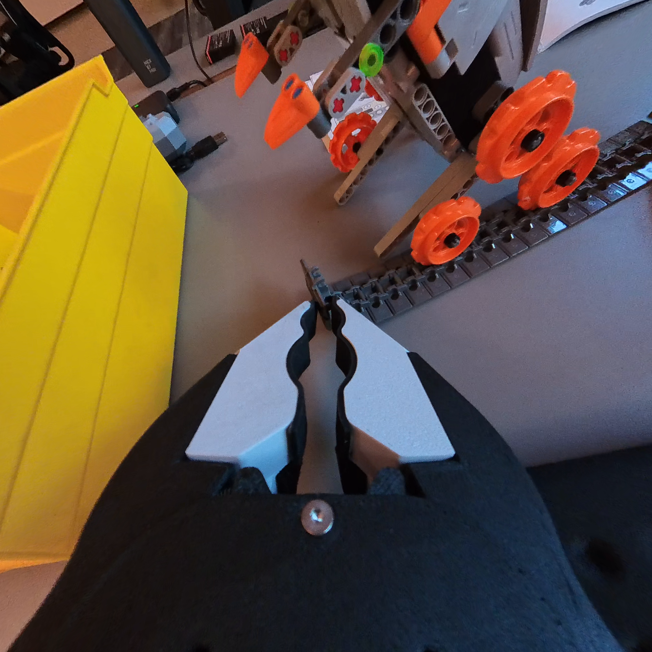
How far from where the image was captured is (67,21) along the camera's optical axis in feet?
13.553

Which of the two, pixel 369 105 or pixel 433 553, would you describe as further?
pixel 369 105

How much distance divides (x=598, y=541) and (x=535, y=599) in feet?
0.273

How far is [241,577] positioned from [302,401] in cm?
4.0

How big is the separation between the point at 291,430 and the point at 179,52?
65.0 centimetres

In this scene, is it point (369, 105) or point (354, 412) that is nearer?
point (354, 412)

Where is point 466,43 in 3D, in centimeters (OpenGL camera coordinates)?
(5.2, 10.4, -10.1)

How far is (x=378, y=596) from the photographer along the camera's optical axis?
0.041 metres

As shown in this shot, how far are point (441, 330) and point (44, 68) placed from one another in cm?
312.6

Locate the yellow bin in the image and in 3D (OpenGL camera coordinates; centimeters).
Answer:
(81, 282), at (-12.3, 2.2, -13.7)

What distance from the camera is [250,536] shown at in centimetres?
4.8

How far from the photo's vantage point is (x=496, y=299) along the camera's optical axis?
0.153 meters

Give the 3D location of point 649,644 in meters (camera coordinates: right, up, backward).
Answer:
(0.094, -0.092, -0.079)

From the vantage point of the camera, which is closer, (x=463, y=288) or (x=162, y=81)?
(x=463, y=288)

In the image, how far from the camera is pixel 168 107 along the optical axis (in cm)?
33.1

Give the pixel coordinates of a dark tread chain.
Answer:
(494,243)

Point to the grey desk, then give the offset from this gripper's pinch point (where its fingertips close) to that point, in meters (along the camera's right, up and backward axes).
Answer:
[529, 370], offset (0.100, -0.036, 0.018)

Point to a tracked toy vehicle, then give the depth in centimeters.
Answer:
(458, 53), 10.2 centimeters

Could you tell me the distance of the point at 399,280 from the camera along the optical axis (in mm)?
165

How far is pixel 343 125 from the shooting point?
0.636 ft

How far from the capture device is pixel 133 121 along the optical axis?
212 mm
